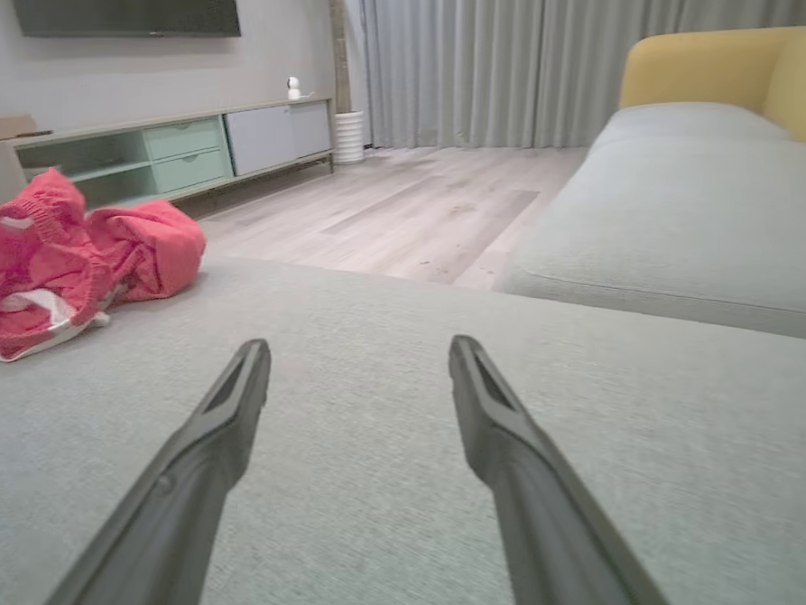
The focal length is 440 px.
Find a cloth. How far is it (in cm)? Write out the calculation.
Location: (49, 265)
Endpoints: (27, 187), (88, 326)
Apparent size = sqrt((88 - 27)^2 + (326 - 187)^2) = 152 px
Actual size: about 13.8 cm
Depth = focal length * actual size / apparent size = 440 * 13.8 / 152 = 39.9 cm
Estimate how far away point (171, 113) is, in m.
2.392
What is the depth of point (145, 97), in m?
2.254
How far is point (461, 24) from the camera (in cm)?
333.5
